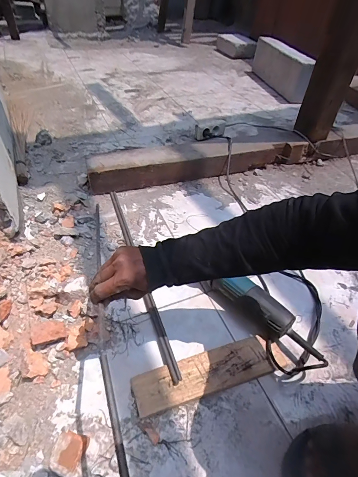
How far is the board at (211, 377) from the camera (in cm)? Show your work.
Opposite edges: (133, 398), (266, 352)
Physical span ≈ 26.5 cm
Span in pixels = √((266 − 133)² + (398 − 352)²) = 141 px
Focal length ≈ 290 px
Depth = focal length × physical span / span in pixels = 290 × 26.5 / 141 = 54.5 cm
